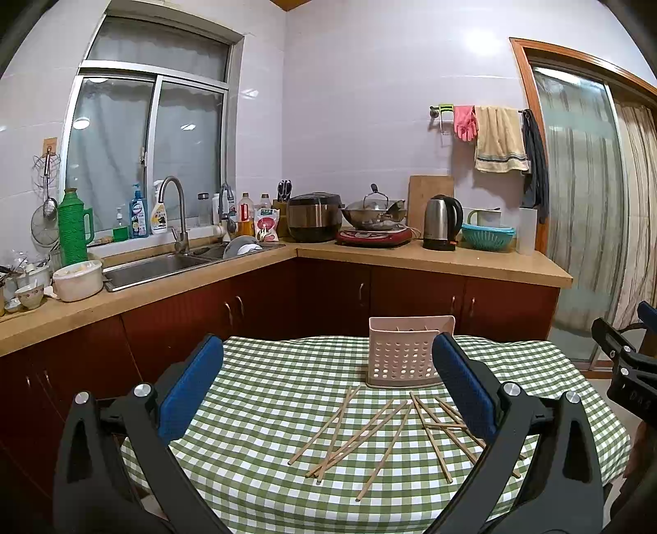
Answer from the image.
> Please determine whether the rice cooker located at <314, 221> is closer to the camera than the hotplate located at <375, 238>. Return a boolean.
False
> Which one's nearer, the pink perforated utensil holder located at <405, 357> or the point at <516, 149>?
The closer one is the pink perforated utensil holder located at <405, 357>.
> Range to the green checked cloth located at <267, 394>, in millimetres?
Maybe 474 millimetres.
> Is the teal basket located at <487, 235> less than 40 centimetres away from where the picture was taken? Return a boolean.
False
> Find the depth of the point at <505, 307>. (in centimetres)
70.9 centimetres, roughly.
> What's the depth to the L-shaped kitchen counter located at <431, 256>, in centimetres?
About 88.3 centimetres from the camera.
